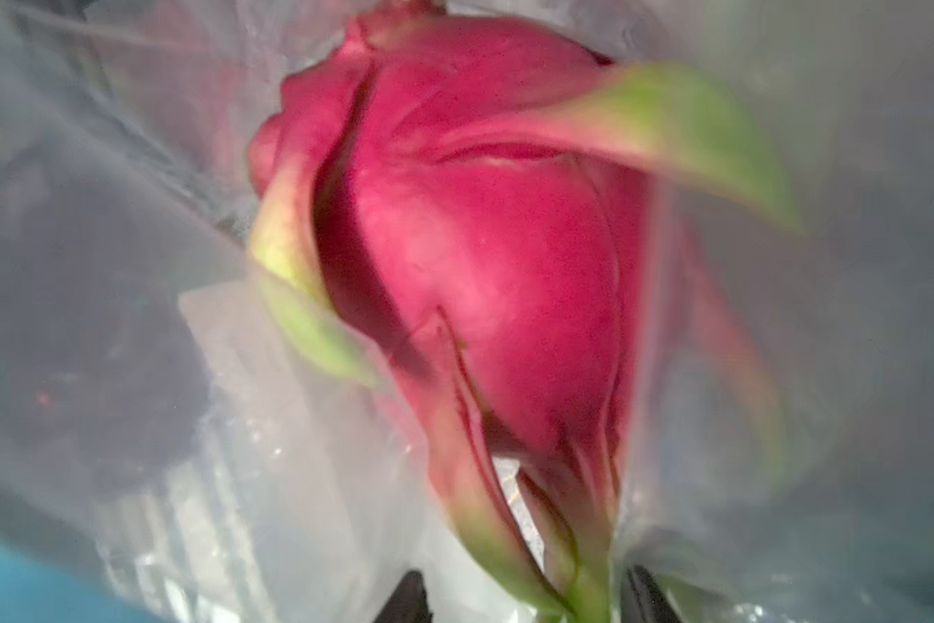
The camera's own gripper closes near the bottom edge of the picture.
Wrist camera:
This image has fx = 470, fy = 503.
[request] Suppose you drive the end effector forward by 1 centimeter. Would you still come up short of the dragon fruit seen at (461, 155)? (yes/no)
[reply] Yes.
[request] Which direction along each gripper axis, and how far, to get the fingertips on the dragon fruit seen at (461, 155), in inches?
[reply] Left: 0.5 inches, then up: 3.1 inches, then forward: 0.9 inches.
